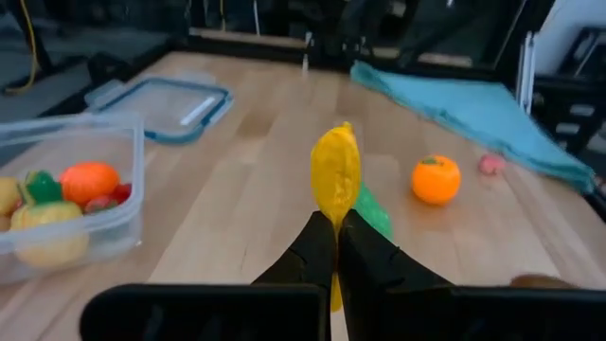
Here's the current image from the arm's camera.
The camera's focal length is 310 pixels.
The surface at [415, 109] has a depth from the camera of 54.0 cm.
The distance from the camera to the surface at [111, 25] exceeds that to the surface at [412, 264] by 330.1 cm.
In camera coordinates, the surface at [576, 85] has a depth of 63.2 cm.
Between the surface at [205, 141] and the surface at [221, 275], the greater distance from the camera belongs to the surface at [205, 141].
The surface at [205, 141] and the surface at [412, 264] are 39.7 cm apart.
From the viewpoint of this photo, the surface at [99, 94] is 48.2 cm away.
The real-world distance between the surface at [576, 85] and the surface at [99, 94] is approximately 90.4 cm.
